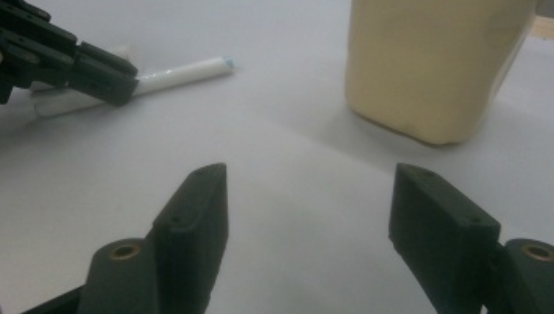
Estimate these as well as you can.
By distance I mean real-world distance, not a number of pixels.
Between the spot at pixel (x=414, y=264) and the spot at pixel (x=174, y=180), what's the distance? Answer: ~15.1 centimeters
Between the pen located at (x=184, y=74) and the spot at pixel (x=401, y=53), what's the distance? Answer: ~16.3 centimeters
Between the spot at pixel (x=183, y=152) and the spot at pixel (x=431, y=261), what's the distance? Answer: ~17.1 centimeters
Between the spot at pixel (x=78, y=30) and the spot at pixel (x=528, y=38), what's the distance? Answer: ~42.5 centimeters
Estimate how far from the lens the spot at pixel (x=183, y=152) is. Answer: 21.8 centimeters or so.
